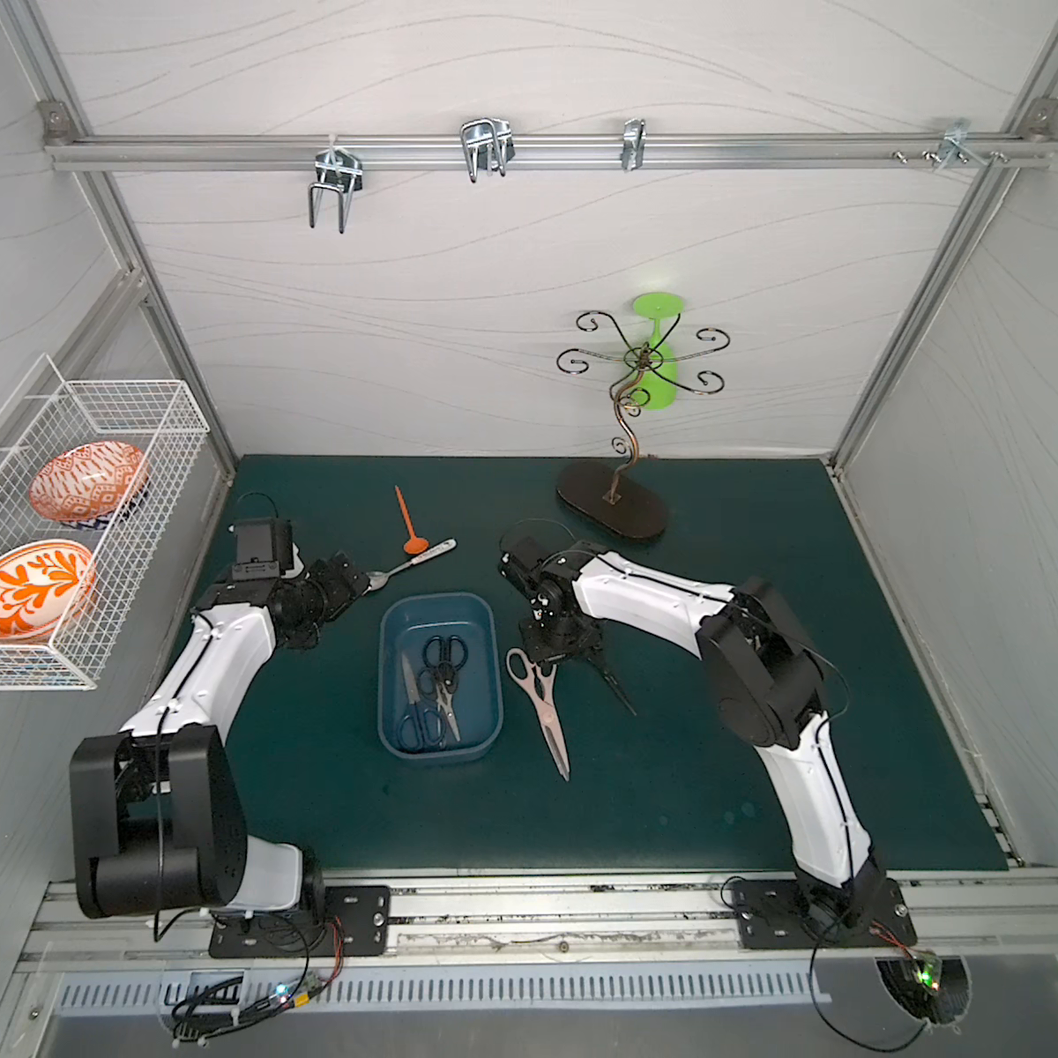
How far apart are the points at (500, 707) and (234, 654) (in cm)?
40.1
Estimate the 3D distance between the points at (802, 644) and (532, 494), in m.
0.648
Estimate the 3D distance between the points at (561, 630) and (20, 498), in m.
0.628
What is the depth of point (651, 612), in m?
0.632
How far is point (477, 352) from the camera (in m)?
1.095
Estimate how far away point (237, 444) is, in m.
1.237
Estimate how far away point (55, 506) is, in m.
0.706
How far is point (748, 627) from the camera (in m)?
0.620
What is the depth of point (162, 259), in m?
0.952
